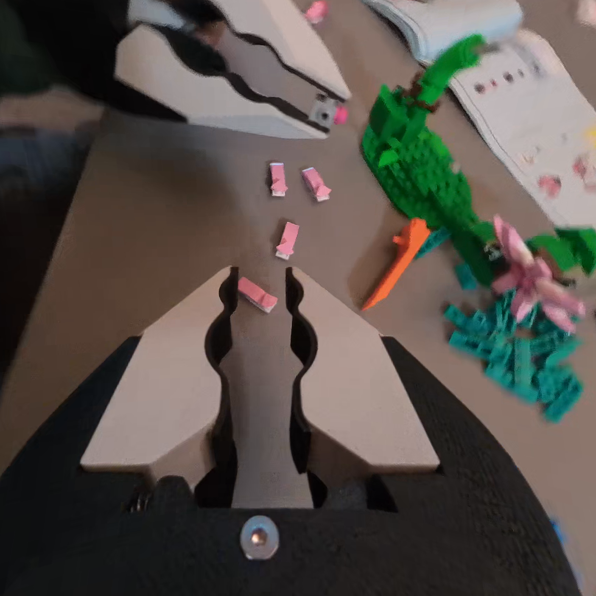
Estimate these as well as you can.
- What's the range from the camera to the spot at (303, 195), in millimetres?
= 226
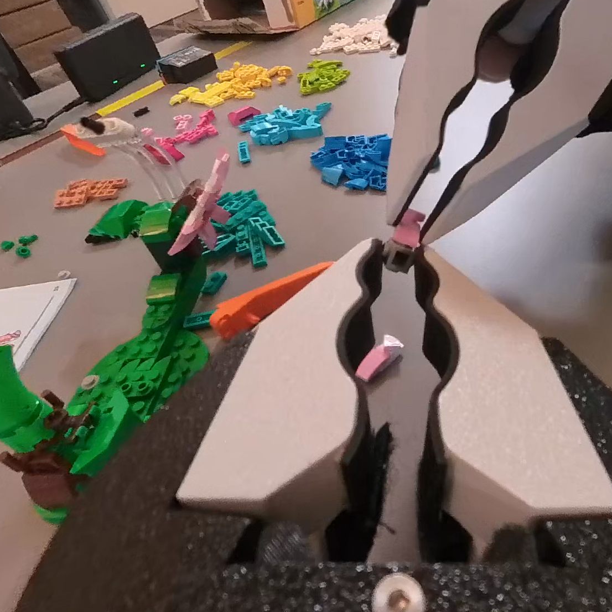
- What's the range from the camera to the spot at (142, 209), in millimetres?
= 265
